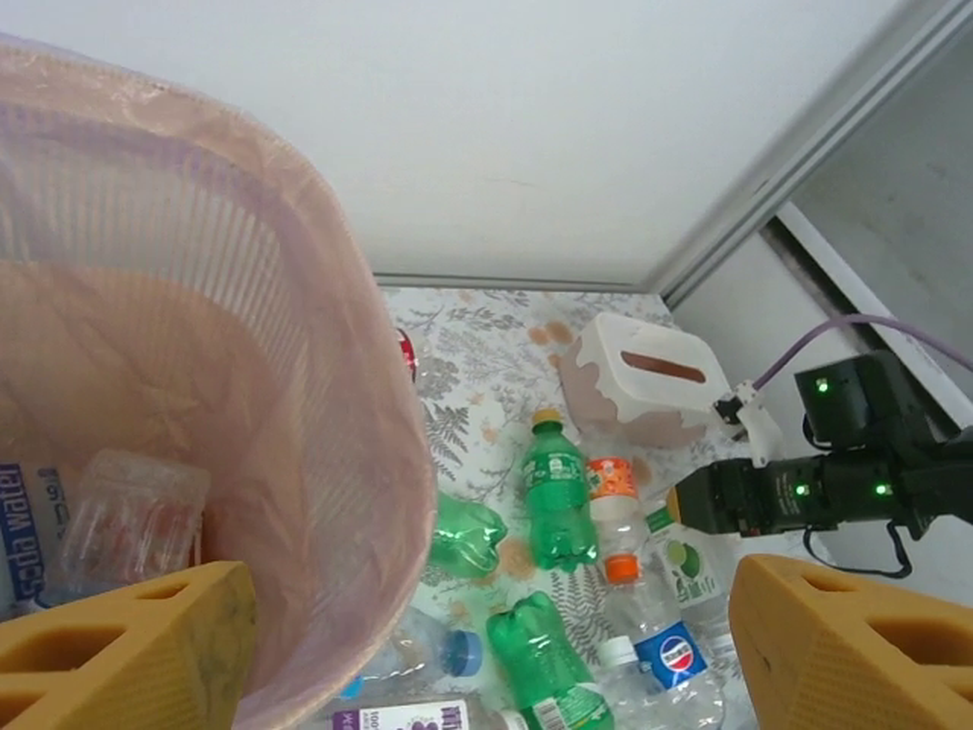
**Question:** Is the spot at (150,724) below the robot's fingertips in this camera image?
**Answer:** Yes

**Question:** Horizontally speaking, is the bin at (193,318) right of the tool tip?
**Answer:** No

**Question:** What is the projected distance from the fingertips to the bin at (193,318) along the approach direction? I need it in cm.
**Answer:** 24.1 cm

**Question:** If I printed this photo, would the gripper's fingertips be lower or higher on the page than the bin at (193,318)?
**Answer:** Lower

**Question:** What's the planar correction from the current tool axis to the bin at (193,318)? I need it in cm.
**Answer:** Left 16.5 cm, then down 4.7 cm

